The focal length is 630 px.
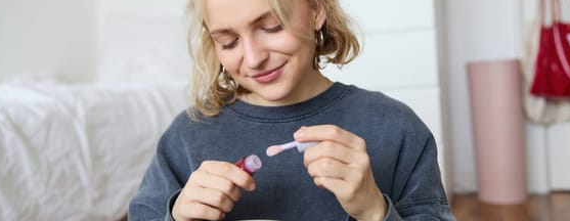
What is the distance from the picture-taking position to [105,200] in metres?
1.71

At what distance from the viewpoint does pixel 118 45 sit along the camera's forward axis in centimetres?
292

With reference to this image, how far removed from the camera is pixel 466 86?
2.76 m

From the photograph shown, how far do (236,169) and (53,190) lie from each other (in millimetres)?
1178

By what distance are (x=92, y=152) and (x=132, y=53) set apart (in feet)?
3.97

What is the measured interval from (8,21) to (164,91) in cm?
112

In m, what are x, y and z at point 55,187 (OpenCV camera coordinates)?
(-0.55, 0.18, 1.54)

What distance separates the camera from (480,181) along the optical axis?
260cm

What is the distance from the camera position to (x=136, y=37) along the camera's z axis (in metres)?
2.89

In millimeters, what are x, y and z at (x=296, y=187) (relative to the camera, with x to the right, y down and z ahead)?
(12, 84, 689)

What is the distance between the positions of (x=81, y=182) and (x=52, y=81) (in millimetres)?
943

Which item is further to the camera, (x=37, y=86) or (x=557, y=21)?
(x=557, y=21)

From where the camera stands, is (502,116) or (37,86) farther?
(502,116)

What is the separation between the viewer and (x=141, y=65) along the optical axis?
9.03 ft

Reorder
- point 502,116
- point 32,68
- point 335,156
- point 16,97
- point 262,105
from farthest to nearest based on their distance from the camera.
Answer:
point 32,68 > point 502,116 > point 16,97 > point 262,105 > point 335,156

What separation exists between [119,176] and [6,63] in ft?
4.42

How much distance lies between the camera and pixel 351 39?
794 mm

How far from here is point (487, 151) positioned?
254cm

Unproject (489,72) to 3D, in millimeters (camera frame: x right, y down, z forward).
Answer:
(819, -153, 2497)

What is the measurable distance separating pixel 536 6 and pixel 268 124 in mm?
2218

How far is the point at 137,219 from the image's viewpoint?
67cm

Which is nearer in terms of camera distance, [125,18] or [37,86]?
[37,86]

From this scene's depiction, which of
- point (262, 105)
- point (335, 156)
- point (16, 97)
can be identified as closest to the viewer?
point (335, 156)
